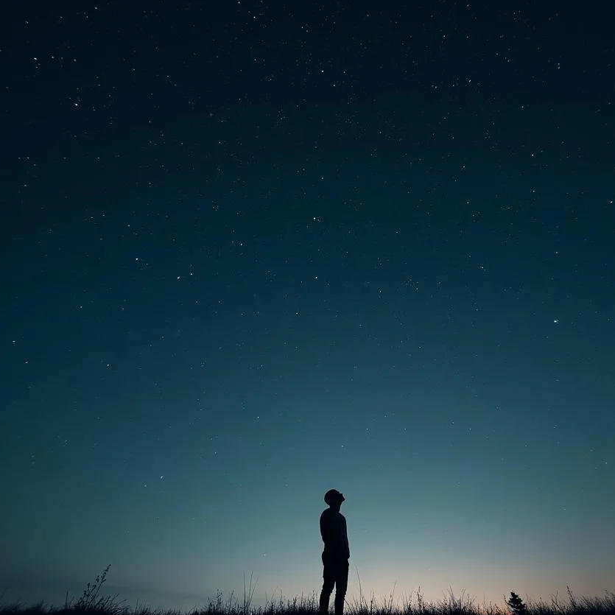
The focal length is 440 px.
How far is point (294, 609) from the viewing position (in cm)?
804

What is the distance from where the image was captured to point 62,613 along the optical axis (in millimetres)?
7682

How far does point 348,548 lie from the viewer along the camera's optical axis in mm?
7678

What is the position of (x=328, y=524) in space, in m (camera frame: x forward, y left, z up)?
(7.79, -0.41, -4.12)

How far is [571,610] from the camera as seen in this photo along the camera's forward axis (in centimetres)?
634

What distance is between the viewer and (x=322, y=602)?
722 cm

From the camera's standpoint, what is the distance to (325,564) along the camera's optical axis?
7527 millimetres

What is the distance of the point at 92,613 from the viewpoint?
25.2 feet

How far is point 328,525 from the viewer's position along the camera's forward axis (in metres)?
7.79

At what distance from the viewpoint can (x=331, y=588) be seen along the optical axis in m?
7.34
